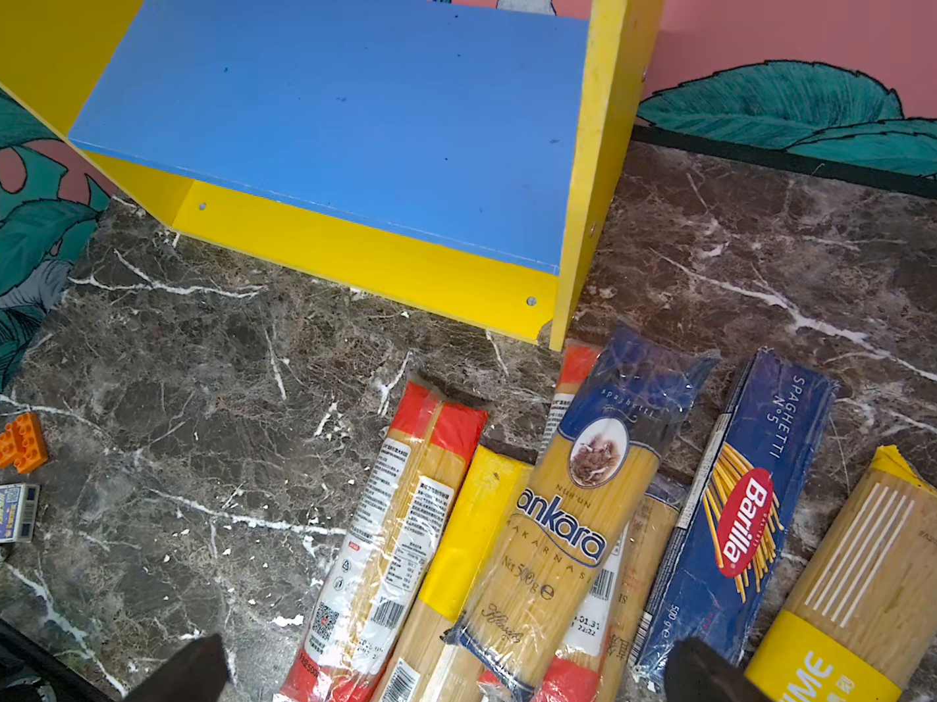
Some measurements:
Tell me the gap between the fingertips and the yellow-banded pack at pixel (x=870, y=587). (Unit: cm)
40.2 cm

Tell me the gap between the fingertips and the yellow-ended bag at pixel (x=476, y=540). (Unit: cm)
29.9 cm

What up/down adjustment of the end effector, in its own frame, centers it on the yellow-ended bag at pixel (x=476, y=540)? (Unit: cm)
18.3 cm down

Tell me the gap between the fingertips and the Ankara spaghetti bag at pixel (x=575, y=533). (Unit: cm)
25.0 cm

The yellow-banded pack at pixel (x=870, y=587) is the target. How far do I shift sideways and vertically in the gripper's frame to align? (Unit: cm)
32.0 cm to the right, 17.1 cm down

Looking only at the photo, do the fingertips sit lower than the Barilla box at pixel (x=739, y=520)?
yes

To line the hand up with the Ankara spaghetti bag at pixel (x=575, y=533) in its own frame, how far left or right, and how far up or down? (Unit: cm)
9.9 cm to the right, 13.4 cm down

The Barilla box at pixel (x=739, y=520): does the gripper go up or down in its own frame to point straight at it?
down

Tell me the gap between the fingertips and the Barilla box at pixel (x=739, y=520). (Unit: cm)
33.5 cm

